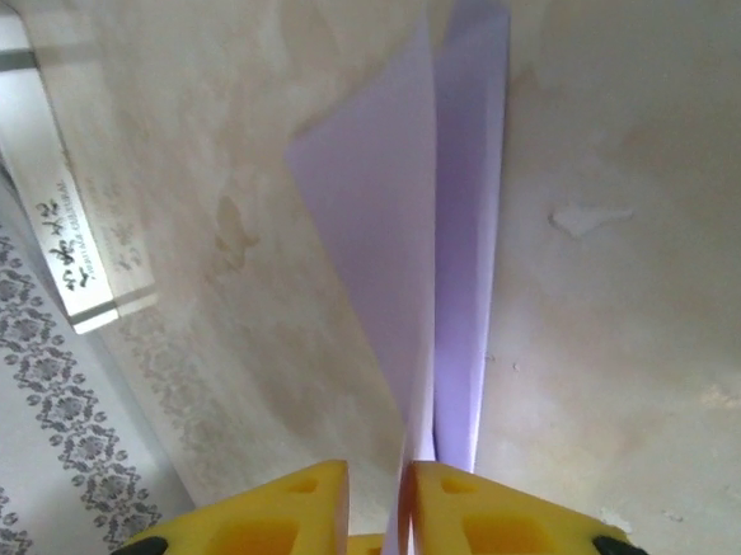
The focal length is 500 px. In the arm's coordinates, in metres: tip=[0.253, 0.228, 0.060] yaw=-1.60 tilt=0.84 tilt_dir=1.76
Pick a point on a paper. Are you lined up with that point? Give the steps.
Paper: at (409, 240)
Spot straight below the gripper: (534, 357)
Offset right in the picture ≈ -0.040 m
Offset up in the picture ≈ 0.019 m
Picture right, in the arm's axes = (cos(yaw), sin(yaw)) = (cos(-1.60), sin(-1.60)) = (-0.029, -1.000)
Picture up, in the arm's axes = (-sin(yaw), cos(yaw)) = (1.000, -0.029)
Move = offset right × picture right + offset up × picture up = -0.040 × (-0.029, -1.000) + 0.019 × (1.000, -0.029) = (0.020, 0.039) m
Target = tip + move = (0.253, 0.228) + (0.020, 0.039) = (0.273, 0.267) m
Distance to move = √(0.020² + 0.039²) = 0.044 m
Lined up (within 0.02 m)? 0.044 ≥ 0.02, so no
